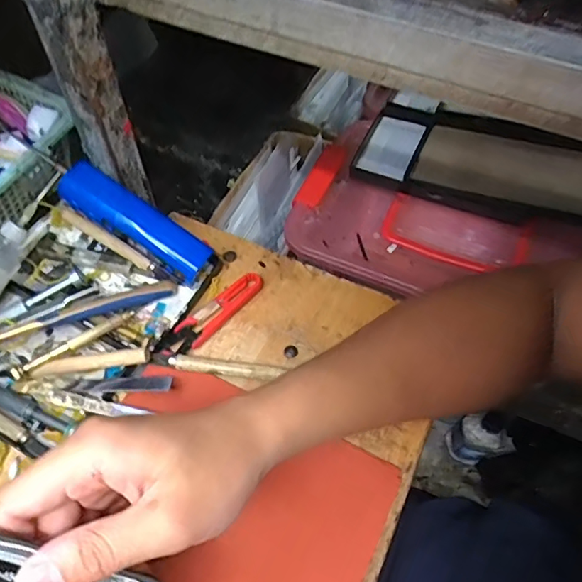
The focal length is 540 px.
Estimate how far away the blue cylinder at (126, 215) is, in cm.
44.5
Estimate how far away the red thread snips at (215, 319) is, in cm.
43.7
